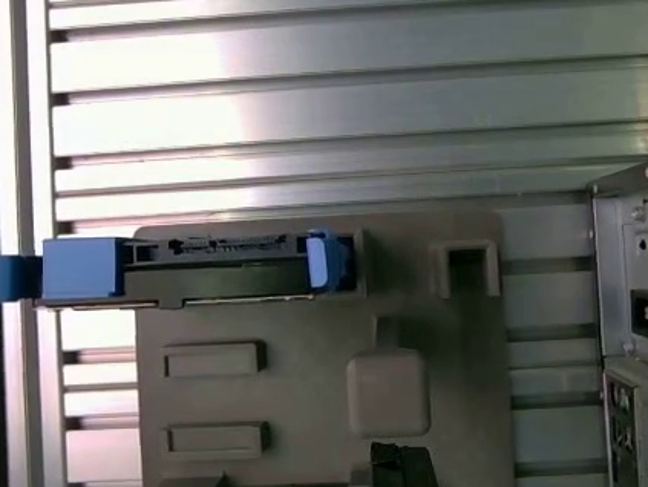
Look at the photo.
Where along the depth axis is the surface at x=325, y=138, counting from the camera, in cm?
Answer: About 36.5 cm.
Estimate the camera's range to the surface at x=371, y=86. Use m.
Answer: About 0.363 m.
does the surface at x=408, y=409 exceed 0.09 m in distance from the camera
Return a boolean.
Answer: True
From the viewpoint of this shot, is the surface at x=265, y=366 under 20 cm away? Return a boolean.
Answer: False
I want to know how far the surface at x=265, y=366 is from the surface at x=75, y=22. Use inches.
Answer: About 9.6 in.
